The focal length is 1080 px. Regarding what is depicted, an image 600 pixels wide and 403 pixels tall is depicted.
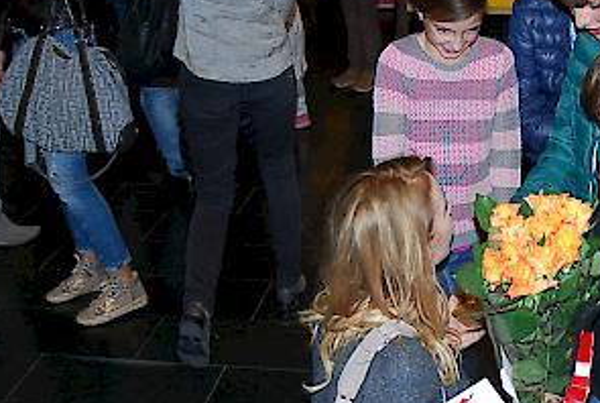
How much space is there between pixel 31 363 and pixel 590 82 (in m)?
2.34

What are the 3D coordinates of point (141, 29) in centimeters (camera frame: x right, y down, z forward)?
(-51, -56, 363)

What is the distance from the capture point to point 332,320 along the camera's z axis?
1900 mm

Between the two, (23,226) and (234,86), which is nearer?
(234,86)

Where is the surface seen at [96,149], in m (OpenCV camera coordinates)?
(-0.67, -0.17, 3.69)

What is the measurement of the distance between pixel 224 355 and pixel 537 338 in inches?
80.6

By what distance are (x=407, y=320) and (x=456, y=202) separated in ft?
3.39

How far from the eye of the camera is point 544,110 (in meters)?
2.94

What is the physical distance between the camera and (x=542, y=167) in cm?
250

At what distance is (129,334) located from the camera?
386 centimetres

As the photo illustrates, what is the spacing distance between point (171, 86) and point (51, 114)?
134cm

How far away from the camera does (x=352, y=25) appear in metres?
6.48

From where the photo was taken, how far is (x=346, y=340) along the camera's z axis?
73.4 inches

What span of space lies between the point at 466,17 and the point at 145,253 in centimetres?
220

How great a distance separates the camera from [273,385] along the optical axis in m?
3.48

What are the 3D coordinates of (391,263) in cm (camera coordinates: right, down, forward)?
(16, 11, 185)

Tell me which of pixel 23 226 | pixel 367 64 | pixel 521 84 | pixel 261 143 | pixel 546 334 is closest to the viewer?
pixel 546 334

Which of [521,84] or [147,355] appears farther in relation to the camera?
[147,355]

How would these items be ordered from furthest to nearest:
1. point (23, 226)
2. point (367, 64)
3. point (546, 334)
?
point (367, 64) → point (23, 226) → point (546, 334)

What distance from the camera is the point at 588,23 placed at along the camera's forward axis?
7.59 ft

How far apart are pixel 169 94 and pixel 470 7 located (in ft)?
8.72

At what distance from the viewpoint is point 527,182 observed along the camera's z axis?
8.22ft
